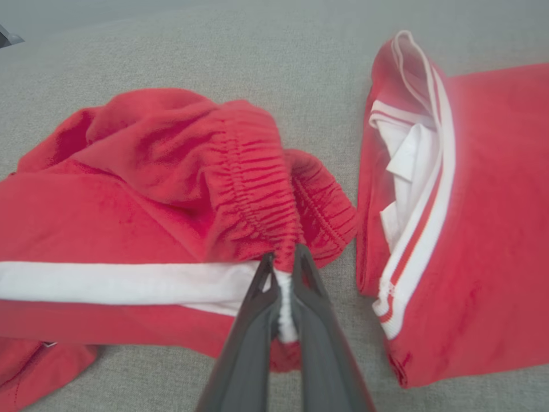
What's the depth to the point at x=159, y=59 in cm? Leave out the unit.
26.6
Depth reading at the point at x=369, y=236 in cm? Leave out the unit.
14.7
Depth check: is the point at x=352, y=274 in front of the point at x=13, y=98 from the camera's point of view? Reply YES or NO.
YES.
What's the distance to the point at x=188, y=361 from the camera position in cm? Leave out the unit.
15.0
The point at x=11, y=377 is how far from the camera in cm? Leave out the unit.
15.0
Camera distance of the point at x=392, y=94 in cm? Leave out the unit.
16.4
